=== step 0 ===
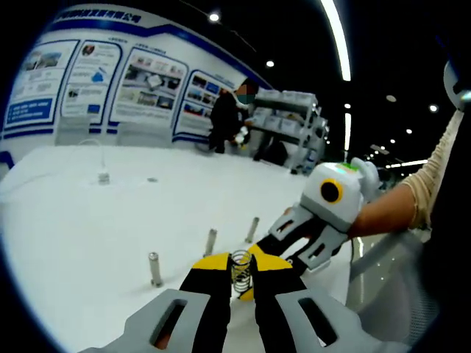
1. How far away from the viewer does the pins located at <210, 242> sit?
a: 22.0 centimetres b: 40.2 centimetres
a
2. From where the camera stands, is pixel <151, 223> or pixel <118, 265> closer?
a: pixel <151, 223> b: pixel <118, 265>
b
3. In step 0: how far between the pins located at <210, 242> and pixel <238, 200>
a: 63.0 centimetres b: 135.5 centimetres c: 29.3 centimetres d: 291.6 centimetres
c
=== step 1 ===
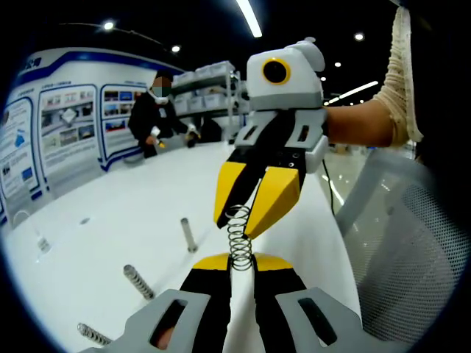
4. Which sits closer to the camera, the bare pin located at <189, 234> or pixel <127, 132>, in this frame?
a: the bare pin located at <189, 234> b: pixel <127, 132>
a
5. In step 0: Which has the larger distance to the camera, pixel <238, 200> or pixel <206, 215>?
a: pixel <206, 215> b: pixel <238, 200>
b
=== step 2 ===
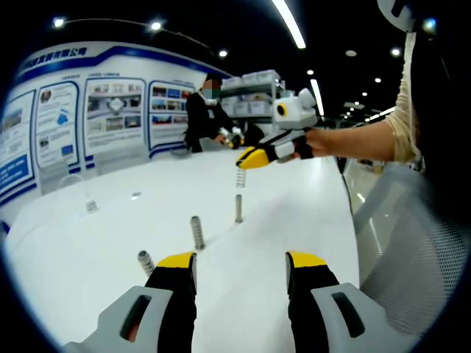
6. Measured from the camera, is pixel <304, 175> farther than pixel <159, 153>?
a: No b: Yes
a
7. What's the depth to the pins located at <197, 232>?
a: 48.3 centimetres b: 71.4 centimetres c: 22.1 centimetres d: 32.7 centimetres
c
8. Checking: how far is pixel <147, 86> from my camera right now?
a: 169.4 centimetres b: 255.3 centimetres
a
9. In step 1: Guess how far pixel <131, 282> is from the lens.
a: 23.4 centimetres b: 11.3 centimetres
b
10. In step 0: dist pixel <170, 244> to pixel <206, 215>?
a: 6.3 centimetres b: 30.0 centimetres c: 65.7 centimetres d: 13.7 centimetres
d
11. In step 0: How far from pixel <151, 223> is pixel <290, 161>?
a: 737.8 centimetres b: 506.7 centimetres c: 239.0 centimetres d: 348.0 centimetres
c
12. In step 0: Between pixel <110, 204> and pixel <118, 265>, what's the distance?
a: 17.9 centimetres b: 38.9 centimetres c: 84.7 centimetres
a
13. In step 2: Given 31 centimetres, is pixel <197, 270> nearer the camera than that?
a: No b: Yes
b
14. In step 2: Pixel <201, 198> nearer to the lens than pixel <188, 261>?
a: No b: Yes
a
